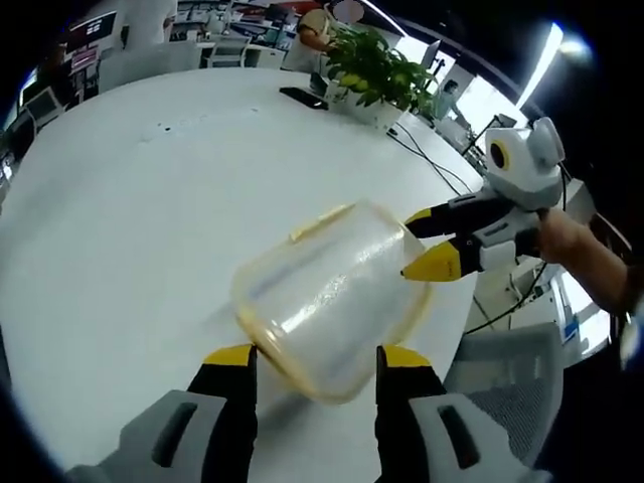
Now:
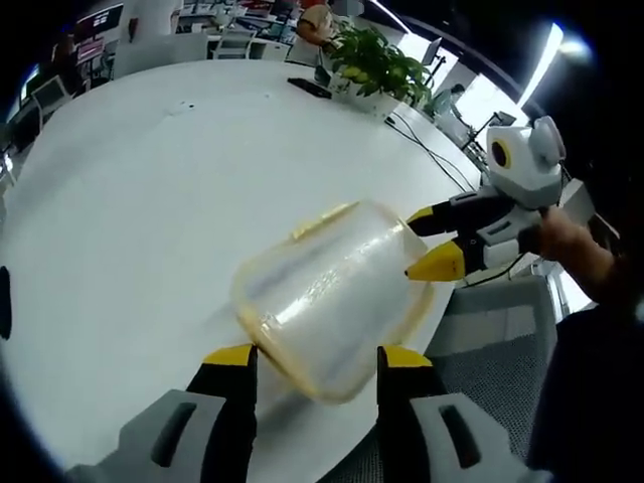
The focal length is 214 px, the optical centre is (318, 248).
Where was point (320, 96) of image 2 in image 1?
[316, 107]
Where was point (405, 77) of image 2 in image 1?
[408, 85]
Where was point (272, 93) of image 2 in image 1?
[265, 104]
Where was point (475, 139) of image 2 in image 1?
[475, 143]
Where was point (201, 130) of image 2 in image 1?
[179, 158]
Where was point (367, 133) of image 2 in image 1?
[367, 145]
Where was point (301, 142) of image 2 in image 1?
[294, 168]
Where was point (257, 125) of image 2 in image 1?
[243, 148]
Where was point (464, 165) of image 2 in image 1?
[465, 173]
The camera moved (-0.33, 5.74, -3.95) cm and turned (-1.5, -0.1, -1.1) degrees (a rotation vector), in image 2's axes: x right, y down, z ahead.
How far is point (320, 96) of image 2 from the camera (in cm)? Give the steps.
In image 1: (316, 107)
Lens distortion: too large to triangulate
Depth by eye ≈ 56.3 cm
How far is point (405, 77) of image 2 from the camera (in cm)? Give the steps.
In image 1: (408, 85)
Lens distortion: too large to triangulate
Depth by eye ≈ 47.9 cm
